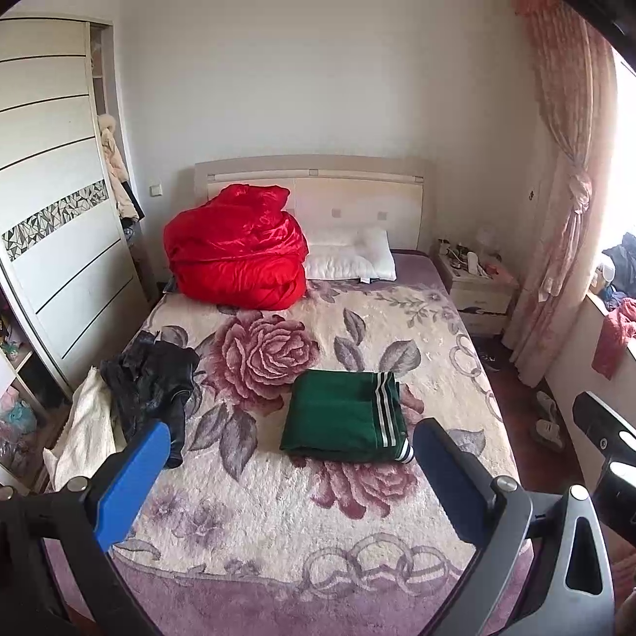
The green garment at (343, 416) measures 31.7 cm across.
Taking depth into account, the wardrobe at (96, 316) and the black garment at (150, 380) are 96.4 cm apart.
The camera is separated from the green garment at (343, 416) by 76.9 cm.
